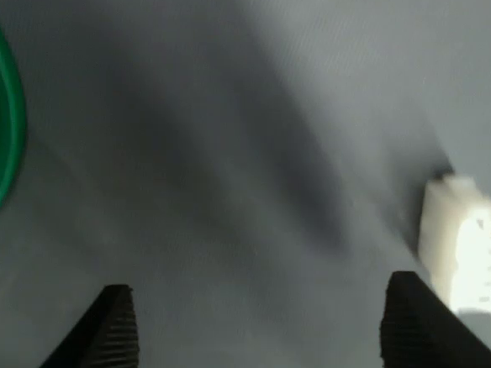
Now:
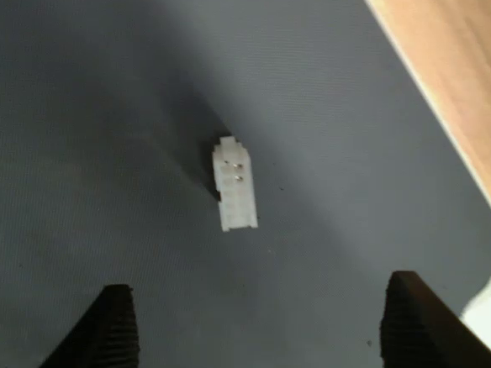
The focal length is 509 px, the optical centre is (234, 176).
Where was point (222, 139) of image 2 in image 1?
[450, 179]
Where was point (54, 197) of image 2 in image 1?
[203, 234]
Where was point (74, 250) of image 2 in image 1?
[218, 301]
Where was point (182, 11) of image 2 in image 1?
out of view
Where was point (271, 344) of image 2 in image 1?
out of view
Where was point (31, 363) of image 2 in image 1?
out of view
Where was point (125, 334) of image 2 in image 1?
on the gripper
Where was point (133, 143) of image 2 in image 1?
[319, 172]
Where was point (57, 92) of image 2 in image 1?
[230, 98]
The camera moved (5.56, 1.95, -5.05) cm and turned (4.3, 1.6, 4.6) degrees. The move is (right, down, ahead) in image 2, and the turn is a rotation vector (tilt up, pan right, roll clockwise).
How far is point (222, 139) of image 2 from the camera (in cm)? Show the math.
In image 1: (450, 179)
Lens distortion: small
Corrected for the turn = (450, 179) rotated by (-4.3, -1.6, -4.6) degrees = (435, 200)
Shift in x = 435 - 222 = 213 px
Pixels from centre = 435 - 234 = 201 px
Depth = (focal length * move right - pixels from centre * move ahead) / shift = (509 * 5.56 - 201 * (-5.05)) / 213 = (2830.04 - (-1015.05)) / 213 = 3845.09 / 213 = 18.1 cm
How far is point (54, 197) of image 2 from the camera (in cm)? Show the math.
In image 1: (203, 234)
Lens distortion: small
Corrected for the turn = (203, 234) rotated by (-4.3, -1.6, -4.6) degrees = (195, 276)
Shift in x = 195 - 54 = 141 px
Pixels from centre = 195 - 234 = -39 px
Depth = (focal length * move right - pixels from centre * move ahead) / shift = (509 * 5.56 - (-39) * (-5.05)) / 141 = (2830.04 - 196.95) / 141 = 2633.09 / 141 = 18.7 cm
